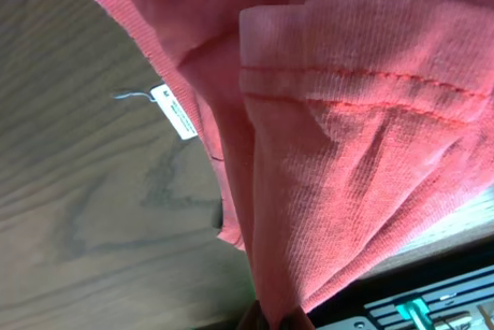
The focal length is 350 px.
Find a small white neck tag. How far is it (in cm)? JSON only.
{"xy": [174, 111], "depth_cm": 17.8}
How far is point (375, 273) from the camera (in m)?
0.290
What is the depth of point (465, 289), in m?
0.275
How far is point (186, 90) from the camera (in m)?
0.166
